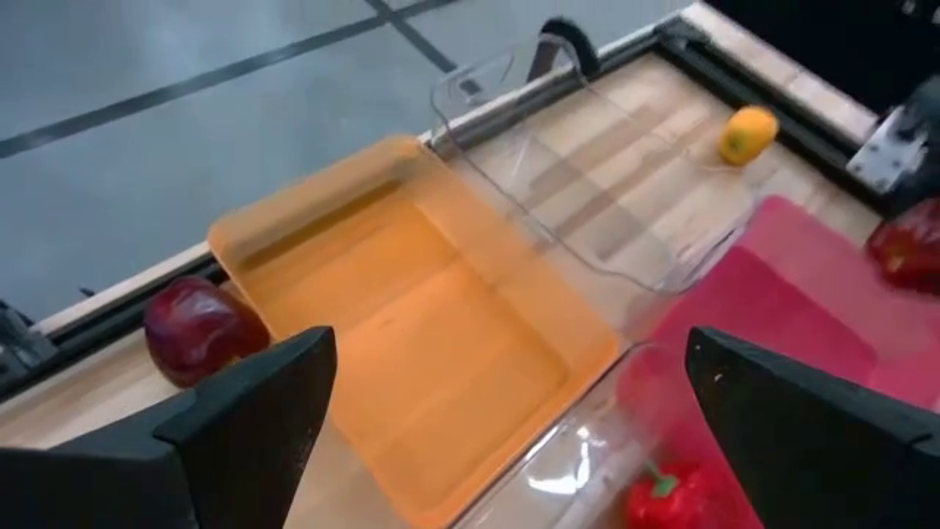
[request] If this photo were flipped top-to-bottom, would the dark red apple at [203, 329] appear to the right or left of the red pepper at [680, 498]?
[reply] left
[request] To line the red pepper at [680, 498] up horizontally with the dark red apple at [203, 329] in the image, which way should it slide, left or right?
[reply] left
